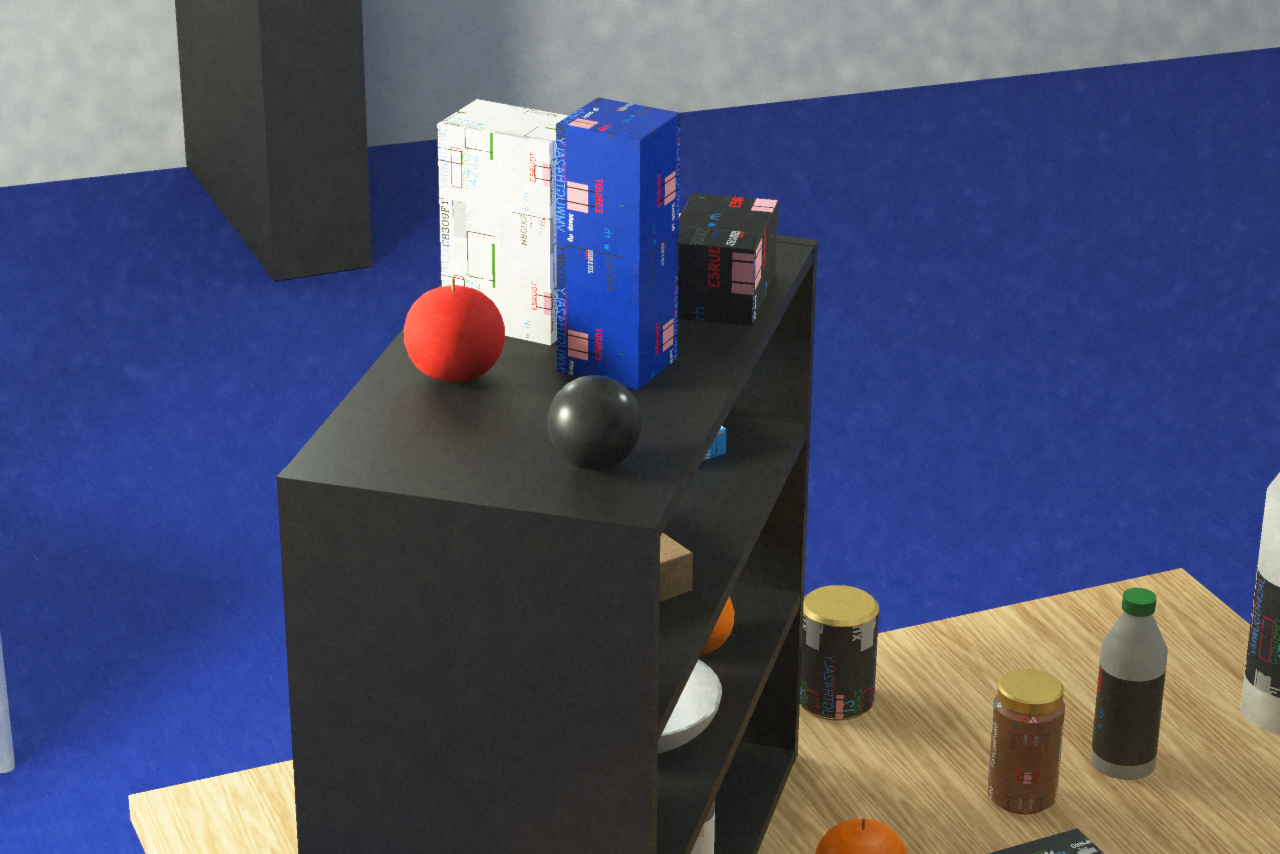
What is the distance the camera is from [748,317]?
2.197 m

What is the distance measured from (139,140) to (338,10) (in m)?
0.801

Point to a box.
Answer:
[725, 257]

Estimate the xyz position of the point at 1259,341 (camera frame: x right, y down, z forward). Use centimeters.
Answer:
(108.1, -14.9, 486.2)

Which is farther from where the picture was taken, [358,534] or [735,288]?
[735,288]

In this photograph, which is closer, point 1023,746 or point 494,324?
point 494,324

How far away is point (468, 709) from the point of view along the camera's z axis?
6.580 feet

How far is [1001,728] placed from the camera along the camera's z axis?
2474 mm

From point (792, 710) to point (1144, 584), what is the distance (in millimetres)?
513

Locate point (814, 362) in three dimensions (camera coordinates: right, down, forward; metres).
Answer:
(0.299, -0.110, 4.771)

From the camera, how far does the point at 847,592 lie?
2.641m

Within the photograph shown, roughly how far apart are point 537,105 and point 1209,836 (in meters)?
3.518

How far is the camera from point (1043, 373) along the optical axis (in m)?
4.739

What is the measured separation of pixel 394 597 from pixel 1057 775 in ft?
2.558

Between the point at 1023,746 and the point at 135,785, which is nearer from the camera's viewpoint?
the point at 1023,746

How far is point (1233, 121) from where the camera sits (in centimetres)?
585.4

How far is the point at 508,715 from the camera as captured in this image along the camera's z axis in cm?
199.9

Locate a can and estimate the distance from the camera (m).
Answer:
(839, 652), 2.605 m

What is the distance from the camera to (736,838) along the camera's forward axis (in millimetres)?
2444
